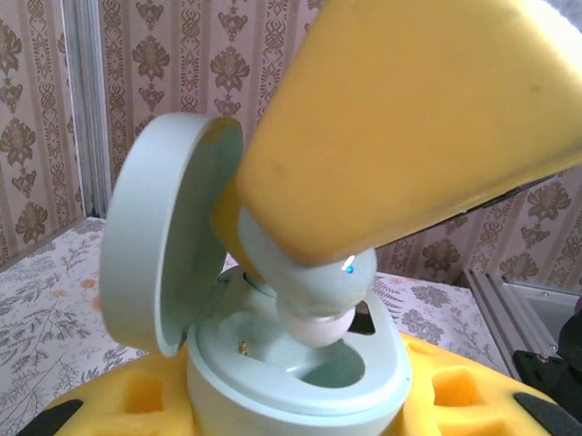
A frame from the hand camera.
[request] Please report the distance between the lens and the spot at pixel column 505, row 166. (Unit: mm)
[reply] 36
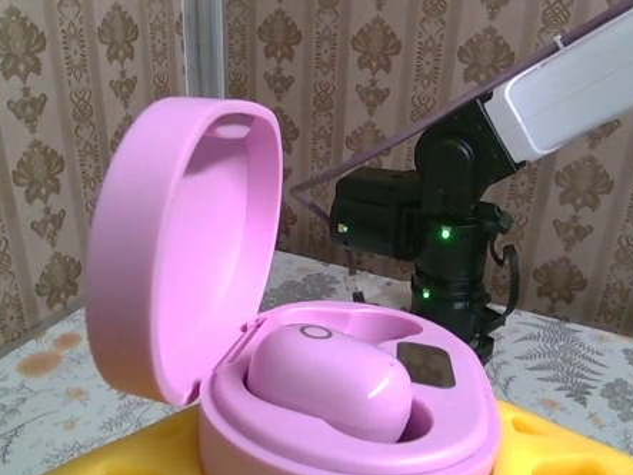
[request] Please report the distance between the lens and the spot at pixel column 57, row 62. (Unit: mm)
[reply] 614
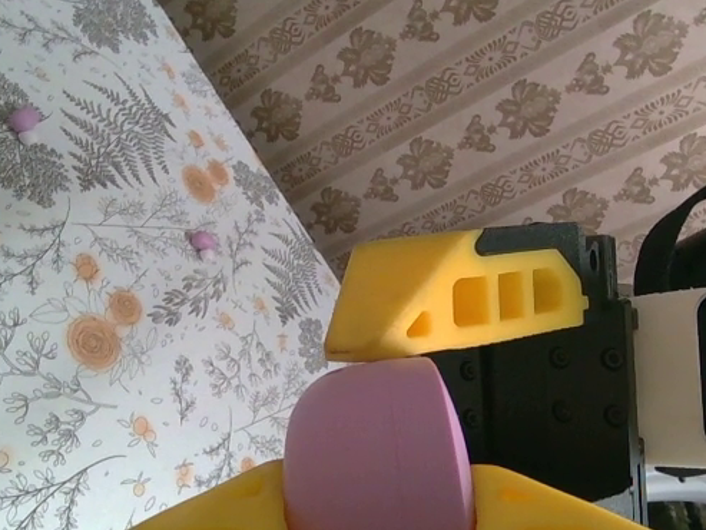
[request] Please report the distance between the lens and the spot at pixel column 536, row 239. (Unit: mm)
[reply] 130
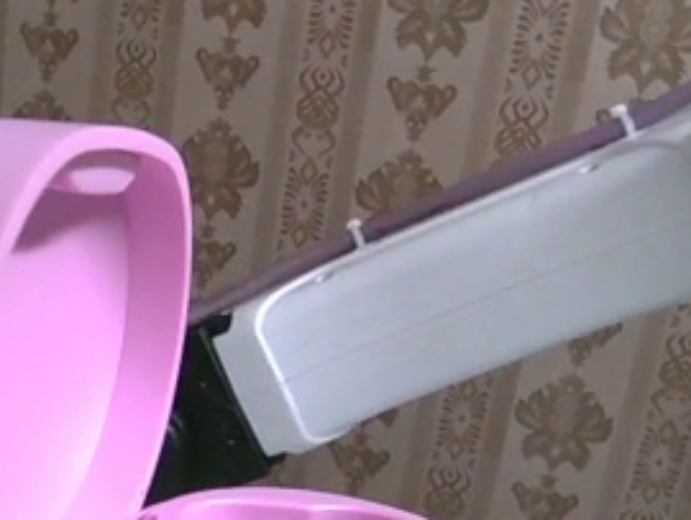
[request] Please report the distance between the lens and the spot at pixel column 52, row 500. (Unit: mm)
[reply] 94
